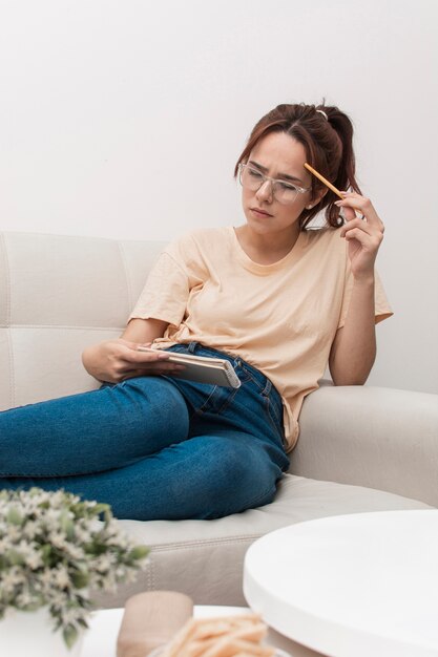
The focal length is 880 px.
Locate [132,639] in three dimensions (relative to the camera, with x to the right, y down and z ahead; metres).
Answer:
(-0.07, 0.26, 0.73)

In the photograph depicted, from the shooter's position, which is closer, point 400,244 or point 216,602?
point 216,602

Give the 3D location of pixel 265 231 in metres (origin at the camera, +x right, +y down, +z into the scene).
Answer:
(0.10, -0.21, 1.92)

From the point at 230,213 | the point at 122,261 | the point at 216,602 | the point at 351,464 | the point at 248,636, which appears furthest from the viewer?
the point at 230,213

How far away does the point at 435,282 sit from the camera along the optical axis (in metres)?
2.65

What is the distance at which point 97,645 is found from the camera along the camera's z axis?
81 cm

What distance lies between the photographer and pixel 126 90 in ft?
7.28

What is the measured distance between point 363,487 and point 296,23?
4.62 ft

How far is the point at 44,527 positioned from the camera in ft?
2.16

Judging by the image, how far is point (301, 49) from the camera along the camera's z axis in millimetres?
2461

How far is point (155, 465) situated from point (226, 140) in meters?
1.21

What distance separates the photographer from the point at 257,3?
2395mm

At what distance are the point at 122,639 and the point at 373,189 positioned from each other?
205 cm

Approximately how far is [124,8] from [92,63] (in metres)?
0.17

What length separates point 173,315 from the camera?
6.25ft

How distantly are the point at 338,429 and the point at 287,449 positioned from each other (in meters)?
0.17

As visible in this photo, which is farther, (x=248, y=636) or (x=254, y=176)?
(x=254, y=176)

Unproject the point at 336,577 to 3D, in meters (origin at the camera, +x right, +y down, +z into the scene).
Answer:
(0.13, 0.27, 0.94)

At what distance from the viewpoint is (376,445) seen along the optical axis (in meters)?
1.67

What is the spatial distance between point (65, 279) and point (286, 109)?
2.03 ft

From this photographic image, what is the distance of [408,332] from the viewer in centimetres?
266

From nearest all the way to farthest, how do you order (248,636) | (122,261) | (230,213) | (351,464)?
(248,636) < (351,464) < (122,261) < (230,213)

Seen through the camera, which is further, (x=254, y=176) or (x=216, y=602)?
(x=254, y=176)
